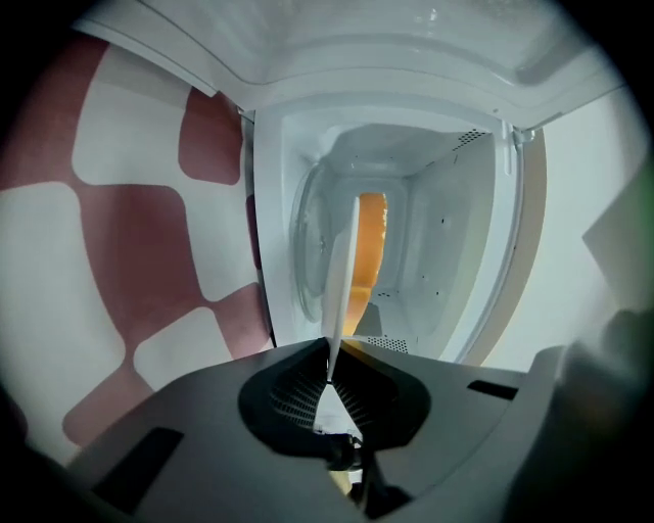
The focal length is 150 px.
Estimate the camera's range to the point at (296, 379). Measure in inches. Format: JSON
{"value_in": 2.8}
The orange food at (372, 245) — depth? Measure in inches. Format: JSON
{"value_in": 3.7}
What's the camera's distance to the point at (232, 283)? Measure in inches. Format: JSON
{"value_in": 5.0}
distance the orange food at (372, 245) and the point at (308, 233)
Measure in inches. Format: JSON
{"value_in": 4.0}
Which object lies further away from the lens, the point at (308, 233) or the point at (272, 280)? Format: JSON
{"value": "point at (308, 233)"}
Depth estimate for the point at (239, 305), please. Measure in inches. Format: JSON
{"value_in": 5.3}
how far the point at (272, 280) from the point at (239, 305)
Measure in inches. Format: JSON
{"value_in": 1.6}
